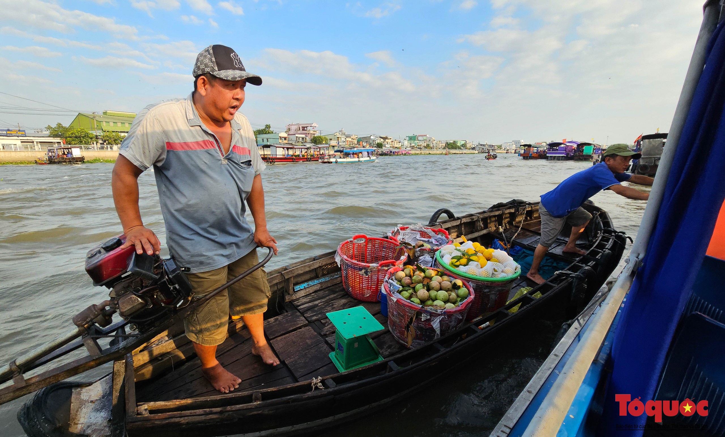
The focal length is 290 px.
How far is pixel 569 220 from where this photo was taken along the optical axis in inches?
202

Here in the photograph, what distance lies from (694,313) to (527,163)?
2218 inches

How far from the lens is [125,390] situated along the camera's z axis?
191cm

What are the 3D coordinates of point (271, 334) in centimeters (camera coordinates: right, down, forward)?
(-92, 118, 296)

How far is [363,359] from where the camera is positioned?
262cm

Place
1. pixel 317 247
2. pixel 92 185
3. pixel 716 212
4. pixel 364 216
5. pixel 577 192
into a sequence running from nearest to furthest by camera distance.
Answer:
1. pixel 716 212
2. pixel 577 192
3. pixel 317 247
4. pixel 364 216
5. pixel 92 185

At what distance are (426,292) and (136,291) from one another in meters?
2.22

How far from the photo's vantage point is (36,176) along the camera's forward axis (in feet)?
73.5

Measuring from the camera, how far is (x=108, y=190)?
53.7 ft

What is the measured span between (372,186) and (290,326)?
58.2ft

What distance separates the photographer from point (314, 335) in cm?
298

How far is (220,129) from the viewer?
2023 millimetres

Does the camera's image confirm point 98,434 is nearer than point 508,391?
Yes

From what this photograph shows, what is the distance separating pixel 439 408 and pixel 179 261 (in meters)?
2.69

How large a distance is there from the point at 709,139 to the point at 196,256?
283cm

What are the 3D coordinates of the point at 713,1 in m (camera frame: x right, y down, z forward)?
(1.58, -0.97, 1.31)

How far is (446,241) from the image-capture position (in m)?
4.18

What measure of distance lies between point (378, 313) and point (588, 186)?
344cm

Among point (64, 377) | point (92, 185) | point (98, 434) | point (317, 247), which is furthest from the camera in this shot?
point (92, 185)

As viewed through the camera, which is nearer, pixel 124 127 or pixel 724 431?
pixel 724 431

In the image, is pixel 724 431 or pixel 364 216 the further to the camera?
pixel 364 216

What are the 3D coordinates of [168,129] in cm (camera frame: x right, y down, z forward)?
(-116, -53, 175)

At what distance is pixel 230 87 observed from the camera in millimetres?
1884
